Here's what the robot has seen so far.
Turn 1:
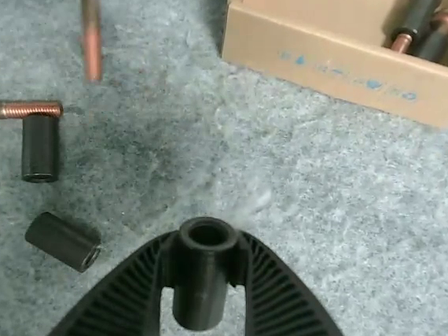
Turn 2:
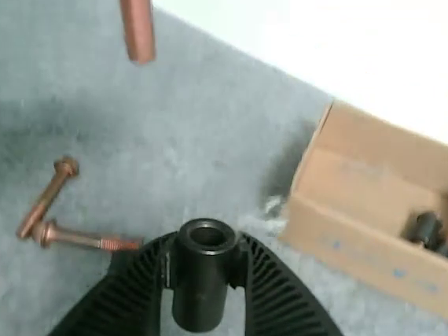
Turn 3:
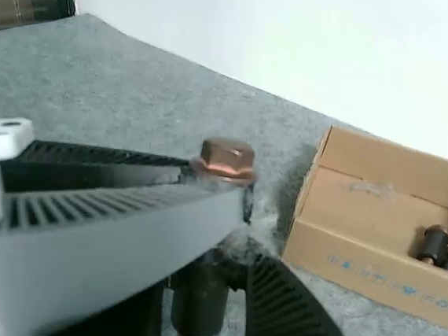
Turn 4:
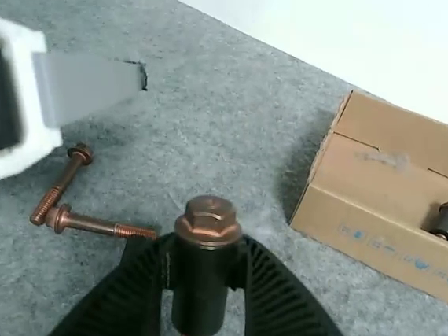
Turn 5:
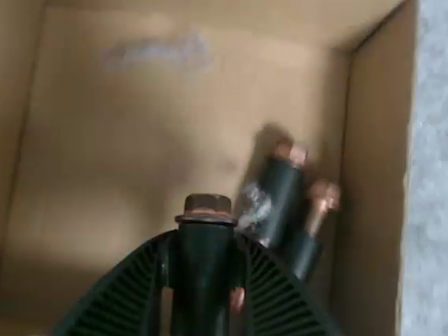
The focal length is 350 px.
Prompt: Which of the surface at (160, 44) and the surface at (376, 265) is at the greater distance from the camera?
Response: the surface at (160, 44)

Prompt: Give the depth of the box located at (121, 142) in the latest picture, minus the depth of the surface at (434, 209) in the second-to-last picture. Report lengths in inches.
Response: -6in

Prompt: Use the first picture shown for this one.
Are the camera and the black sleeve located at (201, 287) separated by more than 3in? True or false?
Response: true

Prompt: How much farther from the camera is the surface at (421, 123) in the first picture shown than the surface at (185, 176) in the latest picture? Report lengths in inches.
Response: 3in

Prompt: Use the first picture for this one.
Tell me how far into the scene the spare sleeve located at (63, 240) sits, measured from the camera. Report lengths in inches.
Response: ~7in

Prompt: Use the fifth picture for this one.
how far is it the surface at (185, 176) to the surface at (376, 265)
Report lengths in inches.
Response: ~3in

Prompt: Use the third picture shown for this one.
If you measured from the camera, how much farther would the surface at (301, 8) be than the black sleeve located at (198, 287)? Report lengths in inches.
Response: ~14in

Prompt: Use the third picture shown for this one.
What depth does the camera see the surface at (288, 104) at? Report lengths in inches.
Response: ~21in

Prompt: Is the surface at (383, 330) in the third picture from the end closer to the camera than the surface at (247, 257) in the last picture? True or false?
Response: false

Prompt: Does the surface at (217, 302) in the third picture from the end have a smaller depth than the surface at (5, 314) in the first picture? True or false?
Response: true

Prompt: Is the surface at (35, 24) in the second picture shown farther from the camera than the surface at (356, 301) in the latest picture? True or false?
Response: true

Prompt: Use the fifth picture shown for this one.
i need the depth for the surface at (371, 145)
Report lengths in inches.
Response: ~6in

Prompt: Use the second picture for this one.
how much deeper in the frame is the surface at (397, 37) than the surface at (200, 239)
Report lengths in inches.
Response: ~12in

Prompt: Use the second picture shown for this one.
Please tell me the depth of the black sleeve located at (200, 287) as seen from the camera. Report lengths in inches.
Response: ~5in

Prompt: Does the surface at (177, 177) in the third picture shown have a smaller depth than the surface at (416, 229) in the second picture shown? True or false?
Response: true

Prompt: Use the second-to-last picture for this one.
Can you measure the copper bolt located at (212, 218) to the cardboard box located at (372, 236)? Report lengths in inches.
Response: ~7in

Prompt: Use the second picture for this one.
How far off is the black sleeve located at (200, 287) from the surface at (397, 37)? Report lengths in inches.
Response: ~17in

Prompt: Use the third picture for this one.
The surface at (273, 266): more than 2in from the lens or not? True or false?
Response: true

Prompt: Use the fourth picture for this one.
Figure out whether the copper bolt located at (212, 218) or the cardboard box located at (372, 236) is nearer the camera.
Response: the copper bolt

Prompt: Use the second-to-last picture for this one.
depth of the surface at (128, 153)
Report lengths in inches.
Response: ~12in

